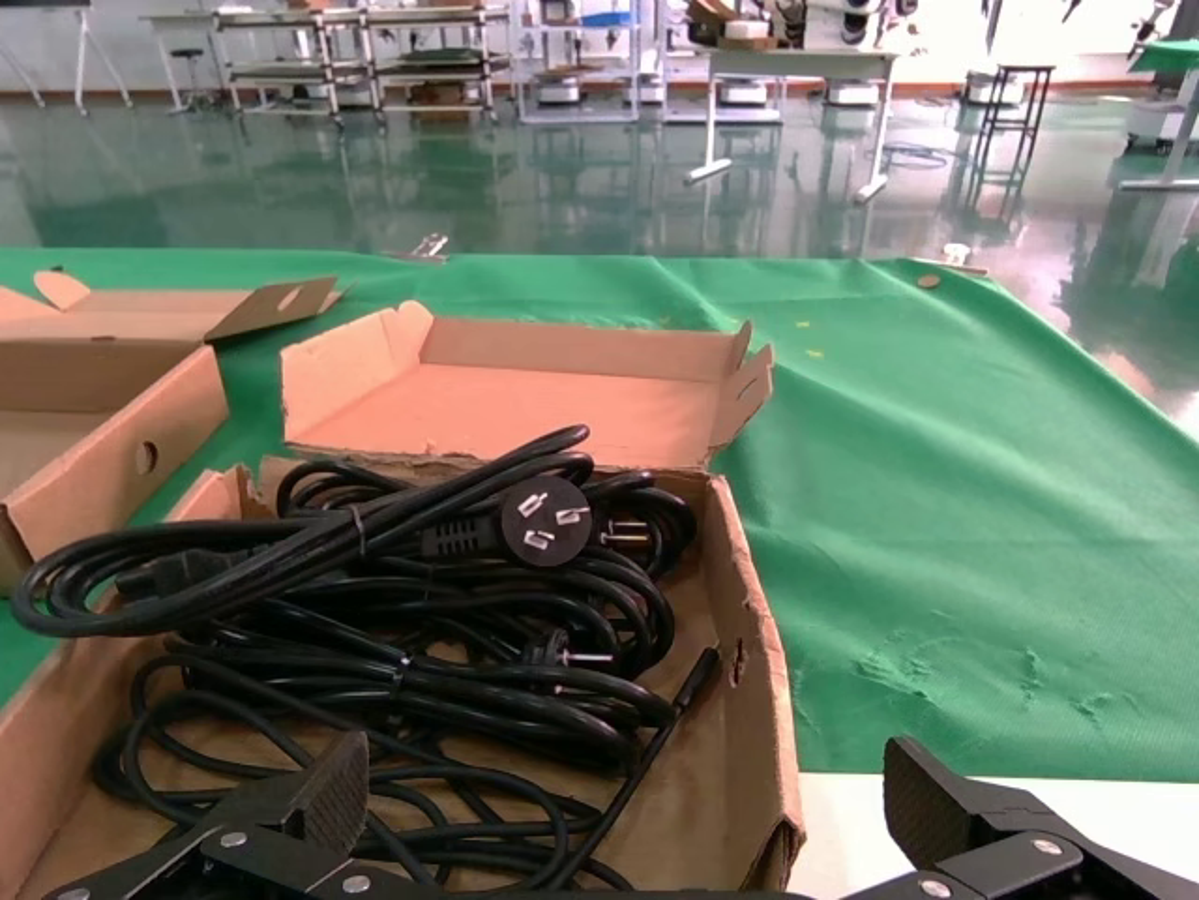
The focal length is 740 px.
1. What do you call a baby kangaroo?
A joey
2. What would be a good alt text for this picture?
A robot gripper reaches toward an open cardboard box of black power cables on a green-covered table.
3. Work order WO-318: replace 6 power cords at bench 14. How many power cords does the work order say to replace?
The work order says to replace 6 power cords.
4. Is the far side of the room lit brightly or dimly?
Brightly, with some washed-out areas
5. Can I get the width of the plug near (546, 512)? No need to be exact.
4 cm
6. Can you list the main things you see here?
Black cables, cardboard boxes, green cloth, gripper fingers, tables, stools
